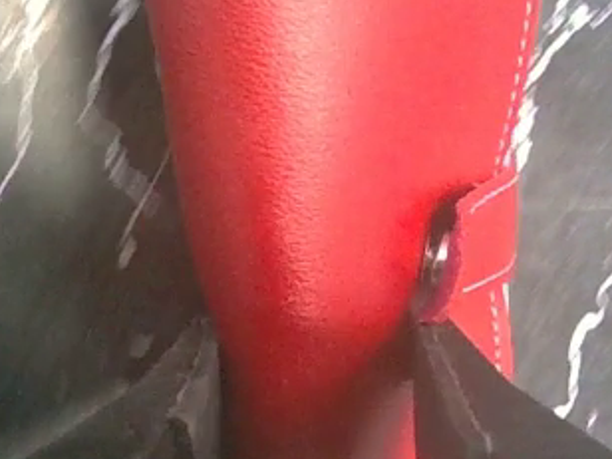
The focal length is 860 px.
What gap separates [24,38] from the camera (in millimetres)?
138

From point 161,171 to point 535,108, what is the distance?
8.4 cm

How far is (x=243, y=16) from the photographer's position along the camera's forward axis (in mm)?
112

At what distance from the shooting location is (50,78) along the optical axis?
141 millimetres

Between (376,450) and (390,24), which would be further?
(376,450)

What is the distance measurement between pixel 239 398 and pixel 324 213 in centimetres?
3.3

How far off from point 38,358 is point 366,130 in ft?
0.232

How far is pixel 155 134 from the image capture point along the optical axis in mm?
150

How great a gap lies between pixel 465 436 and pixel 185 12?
65mm

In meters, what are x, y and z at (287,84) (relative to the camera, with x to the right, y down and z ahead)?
(-0.002, -0.019, 0.115)

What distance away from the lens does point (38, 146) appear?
0.142 metres

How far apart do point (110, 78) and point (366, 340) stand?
6.1cm

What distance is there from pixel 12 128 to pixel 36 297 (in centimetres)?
2.9

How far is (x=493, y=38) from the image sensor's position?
13.3 cm

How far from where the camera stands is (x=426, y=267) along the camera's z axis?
0.136 m

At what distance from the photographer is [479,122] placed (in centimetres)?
13.7

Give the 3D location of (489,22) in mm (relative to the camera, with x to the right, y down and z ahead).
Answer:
(29, -32, 132)

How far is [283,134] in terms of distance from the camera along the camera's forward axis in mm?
117

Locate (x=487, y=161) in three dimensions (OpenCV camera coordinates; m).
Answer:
(0.030, -0.011, 0.142)
